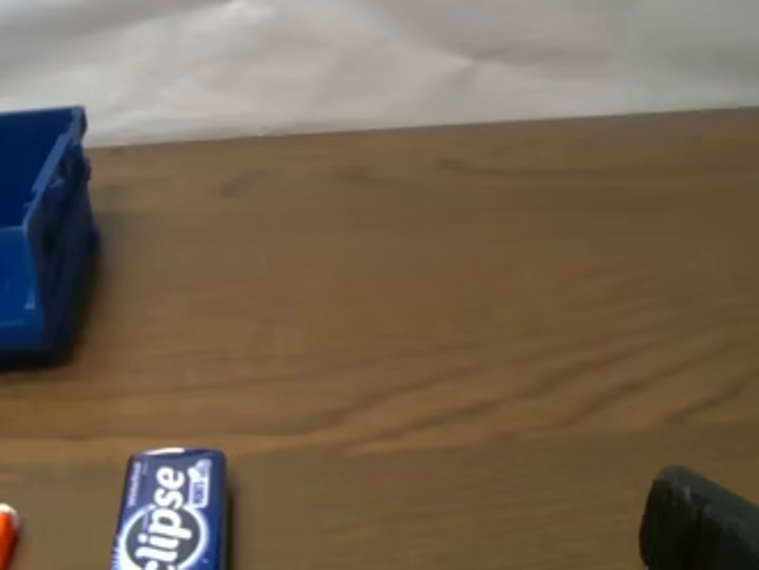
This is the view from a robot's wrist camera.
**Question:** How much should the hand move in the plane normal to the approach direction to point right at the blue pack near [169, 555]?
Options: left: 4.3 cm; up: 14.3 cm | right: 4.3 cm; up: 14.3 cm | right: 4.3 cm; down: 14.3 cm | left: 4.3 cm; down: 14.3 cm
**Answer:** left: 4.3 cm; down: 14.3 cm

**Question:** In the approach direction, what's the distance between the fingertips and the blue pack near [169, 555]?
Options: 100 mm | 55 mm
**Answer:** 100 mm

